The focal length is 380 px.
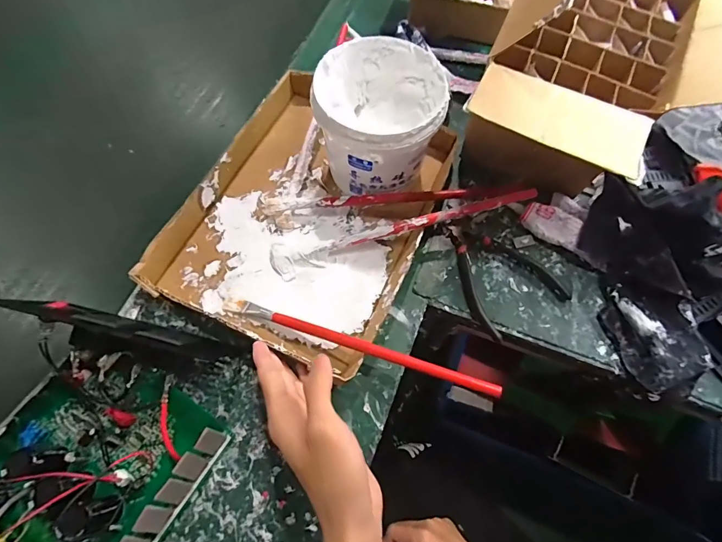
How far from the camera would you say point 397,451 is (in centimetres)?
56.3

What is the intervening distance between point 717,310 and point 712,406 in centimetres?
9.2

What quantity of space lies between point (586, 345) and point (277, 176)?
0.37 meters

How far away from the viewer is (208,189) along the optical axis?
40.8cm

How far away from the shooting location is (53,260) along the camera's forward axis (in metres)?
0.95

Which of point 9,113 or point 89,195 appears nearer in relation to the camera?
point 9,113

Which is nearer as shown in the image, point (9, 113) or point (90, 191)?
point (9, 113)

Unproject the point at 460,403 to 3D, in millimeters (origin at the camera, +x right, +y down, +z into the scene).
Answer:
(230, 305, 866)

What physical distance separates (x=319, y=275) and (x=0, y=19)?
1072mm

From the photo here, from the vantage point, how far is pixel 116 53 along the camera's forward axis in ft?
3.34

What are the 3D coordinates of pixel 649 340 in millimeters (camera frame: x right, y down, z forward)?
(260, 62, 336)

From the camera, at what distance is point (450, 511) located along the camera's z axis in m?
0.49

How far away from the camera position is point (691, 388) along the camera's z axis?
0.34 metres

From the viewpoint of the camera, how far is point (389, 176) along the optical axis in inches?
14.91

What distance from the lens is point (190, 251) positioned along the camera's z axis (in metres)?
0.40

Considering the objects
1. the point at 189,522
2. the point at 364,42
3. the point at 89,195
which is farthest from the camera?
the point at 89,195

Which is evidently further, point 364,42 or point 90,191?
point 90,191

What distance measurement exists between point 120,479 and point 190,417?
0.218 feet

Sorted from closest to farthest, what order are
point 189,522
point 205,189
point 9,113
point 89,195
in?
point 189,522 → point 205,189 → point 9,113 → point 89,195

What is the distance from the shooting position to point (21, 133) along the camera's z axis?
89.0 cm

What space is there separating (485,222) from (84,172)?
106.6 cm

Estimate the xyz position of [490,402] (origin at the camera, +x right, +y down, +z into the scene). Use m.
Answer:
(0.309, 0.314, 0.896)

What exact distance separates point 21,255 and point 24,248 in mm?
20
